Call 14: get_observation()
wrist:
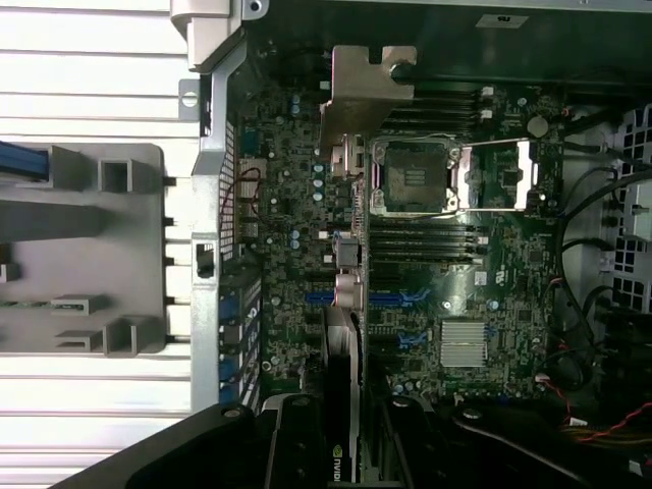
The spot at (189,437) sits 0.087 meters from the camera.
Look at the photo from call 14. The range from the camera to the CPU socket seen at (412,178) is 0.378 meters.
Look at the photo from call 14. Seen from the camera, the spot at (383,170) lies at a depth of 0.377 meters.
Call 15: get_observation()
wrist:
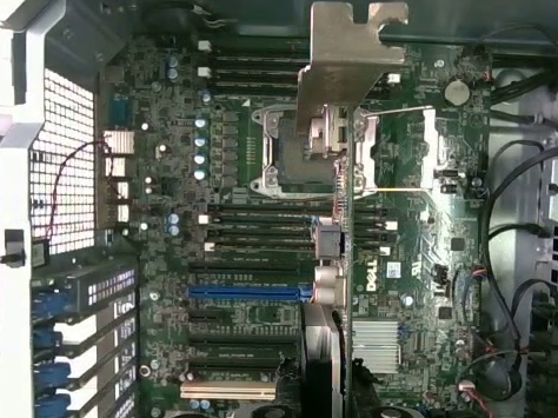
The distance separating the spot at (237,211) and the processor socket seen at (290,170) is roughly 0.055 meters.
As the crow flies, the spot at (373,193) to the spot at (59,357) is 0.253 meters.
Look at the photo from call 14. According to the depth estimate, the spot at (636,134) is 0.375 meters from the camera.
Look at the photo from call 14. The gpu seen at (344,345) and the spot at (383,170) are 0.265 meters apart.
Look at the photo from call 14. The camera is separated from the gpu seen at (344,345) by 0.140 meters.
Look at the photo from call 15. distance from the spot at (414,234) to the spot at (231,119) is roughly 0.177 meters
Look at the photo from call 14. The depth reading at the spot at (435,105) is 0.372 meters.
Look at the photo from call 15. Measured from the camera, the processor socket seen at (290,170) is 0.380 meters away.
